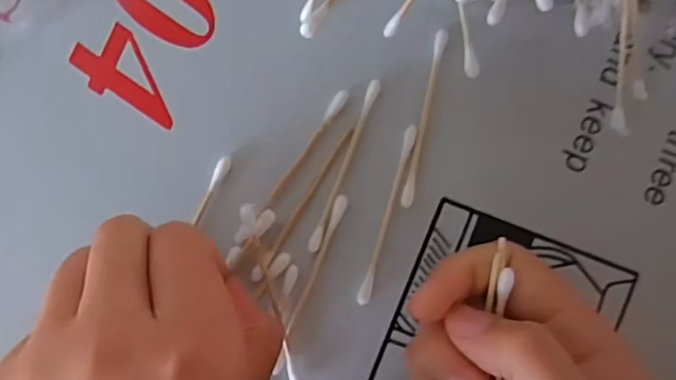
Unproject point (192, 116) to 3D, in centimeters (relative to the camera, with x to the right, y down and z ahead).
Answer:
(-5.6, -2.8, 23.2)

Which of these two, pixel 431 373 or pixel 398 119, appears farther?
pixel 398 119

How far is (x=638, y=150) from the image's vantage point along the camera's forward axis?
25.0cm

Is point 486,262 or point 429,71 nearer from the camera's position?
point 486,262

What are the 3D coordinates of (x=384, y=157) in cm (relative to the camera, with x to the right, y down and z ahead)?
(1.8, -1.3, 23.6)

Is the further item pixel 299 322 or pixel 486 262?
pixel 299 322

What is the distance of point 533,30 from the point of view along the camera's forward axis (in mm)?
249

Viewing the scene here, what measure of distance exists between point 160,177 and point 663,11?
0.706 ft

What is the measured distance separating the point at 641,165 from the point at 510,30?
80mm

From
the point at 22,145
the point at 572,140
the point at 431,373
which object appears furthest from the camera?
the point at 572,140

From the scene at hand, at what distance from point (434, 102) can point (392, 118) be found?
18mm

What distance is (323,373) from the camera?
0.234 metres

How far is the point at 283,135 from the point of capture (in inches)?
9.30

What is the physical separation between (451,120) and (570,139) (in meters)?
0.051

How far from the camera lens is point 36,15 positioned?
22.5cm

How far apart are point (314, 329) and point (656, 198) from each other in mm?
152

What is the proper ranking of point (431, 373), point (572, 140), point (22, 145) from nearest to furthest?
1. point (431, 373)
2. point (22, 145)
3. point (572, 140)

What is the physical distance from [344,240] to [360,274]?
0.015 metres

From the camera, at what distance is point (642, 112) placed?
24.9 centimetres

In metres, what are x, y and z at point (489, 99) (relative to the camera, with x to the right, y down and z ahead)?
(0.063, -0.038, 0.250)

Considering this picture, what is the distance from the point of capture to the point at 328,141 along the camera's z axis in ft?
0.771

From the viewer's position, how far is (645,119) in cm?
24.9

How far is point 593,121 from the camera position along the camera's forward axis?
24.9 centimetres
